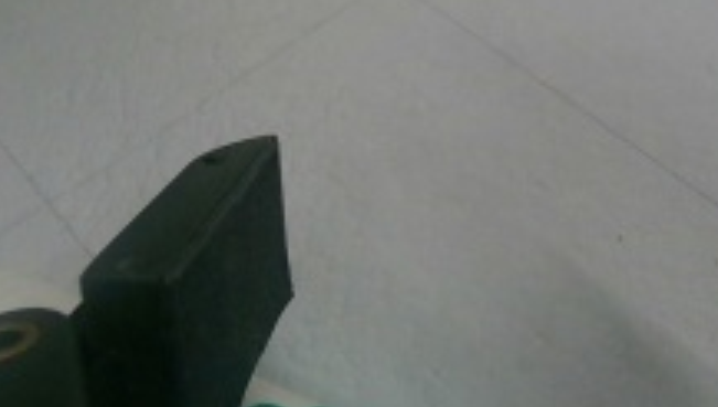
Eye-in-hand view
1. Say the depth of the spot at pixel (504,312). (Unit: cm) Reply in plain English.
Roughly 13.1 cm.
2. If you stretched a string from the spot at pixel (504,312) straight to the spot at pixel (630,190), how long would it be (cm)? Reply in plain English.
roughly 3.8 cm
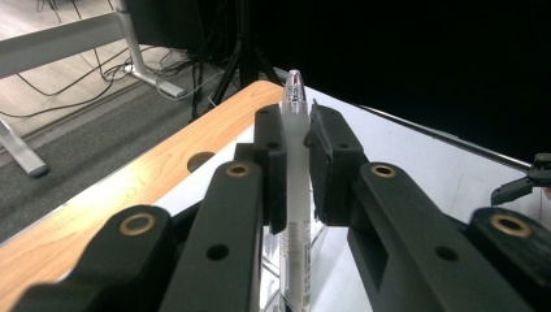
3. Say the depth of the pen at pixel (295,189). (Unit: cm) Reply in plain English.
Roughly 10.0 cm.
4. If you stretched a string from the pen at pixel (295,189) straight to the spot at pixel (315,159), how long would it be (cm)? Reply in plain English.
roughly 1.3 cm
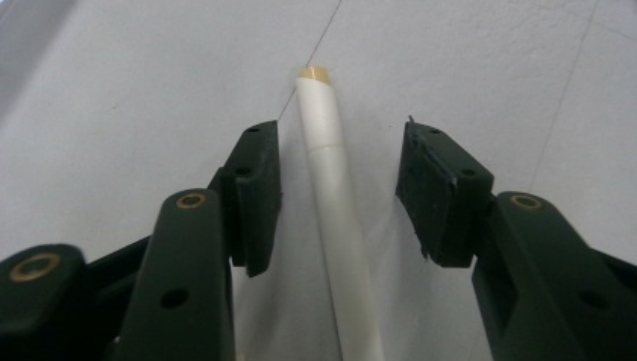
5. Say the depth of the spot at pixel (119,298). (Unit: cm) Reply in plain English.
Roughly 6.4 cm.
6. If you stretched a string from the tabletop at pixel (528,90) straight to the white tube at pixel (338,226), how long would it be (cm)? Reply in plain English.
roughly 9.0 cm
